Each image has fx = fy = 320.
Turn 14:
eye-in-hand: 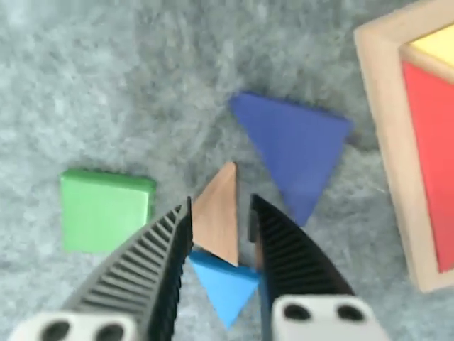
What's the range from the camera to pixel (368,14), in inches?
Roughly 3.8 in from the viewpoint.
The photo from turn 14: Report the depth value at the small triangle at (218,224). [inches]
About 4.9 in.
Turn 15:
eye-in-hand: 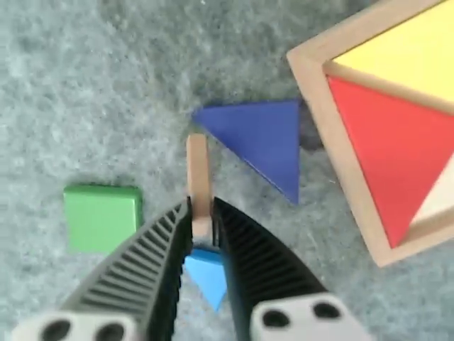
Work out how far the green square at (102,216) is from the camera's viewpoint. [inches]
5.7 in or so.
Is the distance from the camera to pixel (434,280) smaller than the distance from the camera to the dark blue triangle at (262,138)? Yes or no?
No.
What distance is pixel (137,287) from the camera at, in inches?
About 3.2 in.
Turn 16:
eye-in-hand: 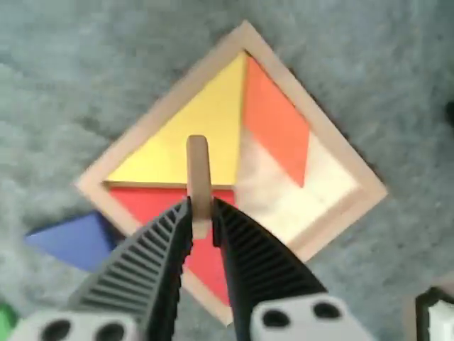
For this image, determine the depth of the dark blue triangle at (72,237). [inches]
About 6.7 in.
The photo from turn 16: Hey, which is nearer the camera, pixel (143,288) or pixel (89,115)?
Pixel (143,288) sits closer.
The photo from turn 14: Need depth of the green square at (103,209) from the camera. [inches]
4.7 in from the camera.
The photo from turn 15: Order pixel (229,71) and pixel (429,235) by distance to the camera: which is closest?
Closer: pixel (229,71)
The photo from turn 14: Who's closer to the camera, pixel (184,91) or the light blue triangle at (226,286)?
That would be pixel (184,91).
